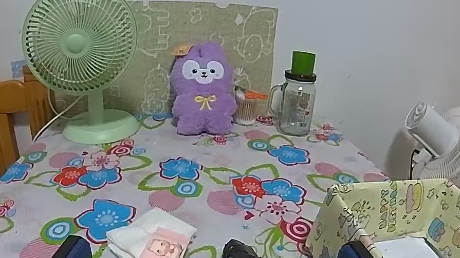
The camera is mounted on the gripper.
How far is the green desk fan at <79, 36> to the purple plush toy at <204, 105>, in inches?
11.5 inches
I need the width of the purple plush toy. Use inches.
4.9 inches
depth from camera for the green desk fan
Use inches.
18.8 inches
